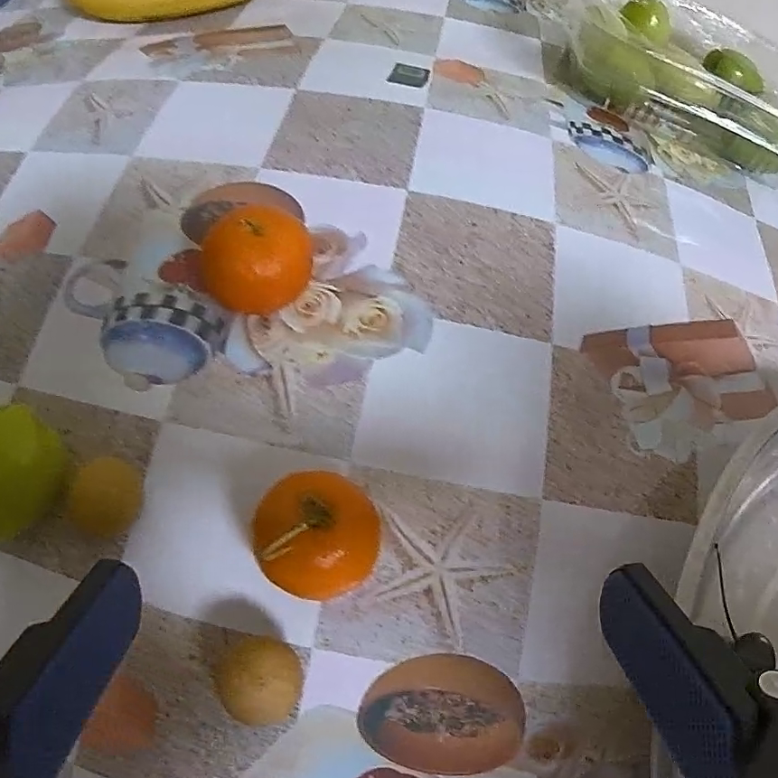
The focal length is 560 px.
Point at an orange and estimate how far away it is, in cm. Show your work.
Position in the image: (257, 248)
Endpoints: (201, 259), (312, 259)
Span in pixels = 312 − 201 = 111 px
Physical span ≈ 3.7 cm
Depth = focal length × physical span ÷ span in pixels = 560 × 3.7 ÷ 111 = 18.7 cm
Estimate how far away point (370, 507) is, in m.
0.152
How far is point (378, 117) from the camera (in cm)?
24.5
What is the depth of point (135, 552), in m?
0.163
